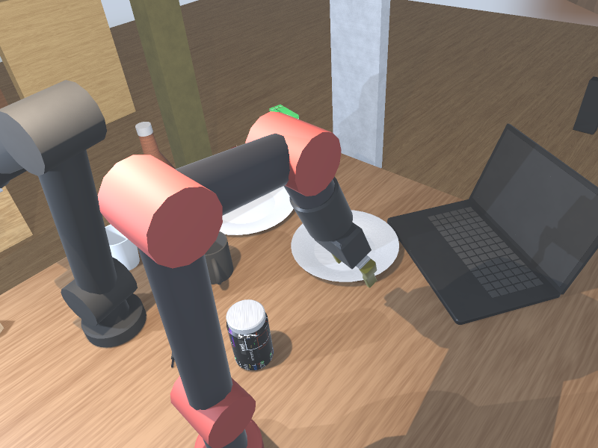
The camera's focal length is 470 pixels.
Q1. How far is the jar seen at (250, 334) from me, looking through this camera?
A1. ~29.7 inches.

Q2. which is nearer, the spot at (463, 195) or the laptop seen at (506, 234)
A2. The laptop seen at (506, 234).

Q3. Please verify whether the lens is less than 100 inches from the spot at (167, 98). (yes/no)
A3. Yes.

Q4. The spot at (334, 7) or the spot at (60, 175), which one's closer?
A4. The spot at (60, 175).

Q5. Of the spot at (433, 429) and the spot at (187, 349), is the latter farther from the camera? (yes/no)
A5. No.

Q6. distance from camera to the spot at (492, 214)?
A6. ~41.5 inches.

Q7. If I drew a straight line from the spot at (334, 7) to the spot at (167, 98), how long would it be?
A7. ~35.2 inches.

